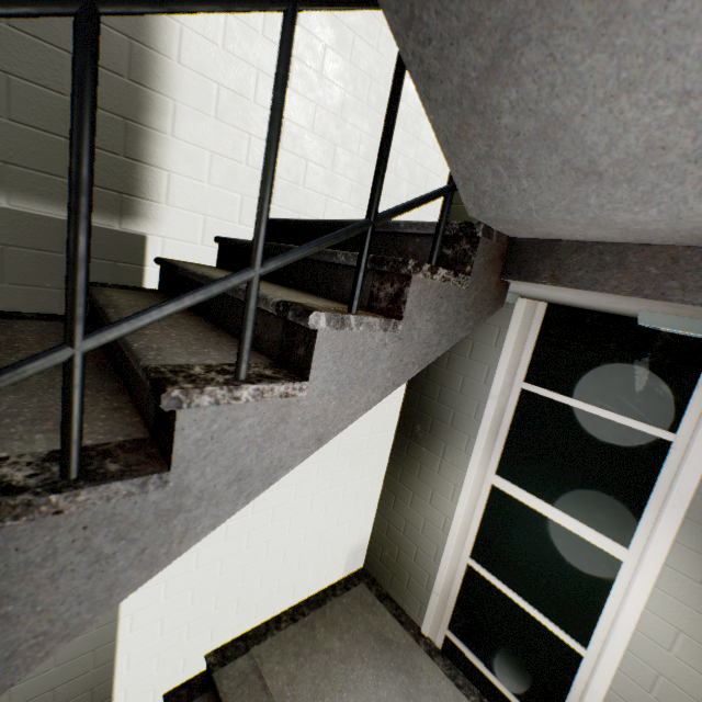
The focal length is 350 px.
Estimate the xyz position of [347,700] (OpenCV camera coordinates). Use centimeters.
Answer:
(-3, 279, 280)

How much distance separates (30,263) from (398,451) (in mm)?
3275

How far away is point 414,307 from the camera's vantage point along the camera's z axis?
41.5 inches

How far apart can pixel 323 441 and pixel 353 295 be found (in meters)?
0.41

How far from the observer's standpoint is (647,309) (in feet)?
4.60

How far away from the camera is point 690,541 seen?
2088mm

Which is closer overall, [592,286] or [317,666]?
[592,286]

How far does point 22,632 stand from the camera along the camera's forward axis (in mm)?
613

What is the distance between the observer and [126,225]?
177 centimetres

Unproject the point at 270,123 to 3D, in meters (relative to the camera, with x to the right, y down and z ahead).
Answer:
(-0.16, -0.45, 0.69)

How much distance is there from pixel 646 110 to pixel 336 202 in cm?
211

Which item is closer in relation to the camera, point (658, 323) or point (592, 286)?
point (592, 286)

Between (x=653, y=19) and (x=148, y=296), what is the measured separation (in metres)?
1.80

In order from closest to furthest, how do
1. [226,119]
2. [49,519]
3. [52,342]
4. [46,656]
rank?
[49,519], [46,656], [52,342], [226,119]

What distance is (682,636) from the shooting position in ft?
6.92

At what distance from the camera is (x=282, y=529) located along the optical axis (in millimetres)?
3105

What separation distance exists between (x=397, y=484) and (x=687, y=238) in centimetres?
337

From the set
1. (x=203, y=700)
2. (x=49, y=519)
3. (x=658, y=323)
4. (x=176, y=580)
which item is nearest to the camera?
(x=49, y=519)

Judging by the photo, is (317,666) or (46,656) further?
(317,666)

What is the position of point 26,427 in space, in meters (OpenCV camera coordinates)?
(-0.70, 0.16, 0.75)

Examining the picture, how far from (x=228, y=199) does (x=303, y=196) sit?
0.52 meters

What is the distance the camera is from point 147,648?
2.55 meters

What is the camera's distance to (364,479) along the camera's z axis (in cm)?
369
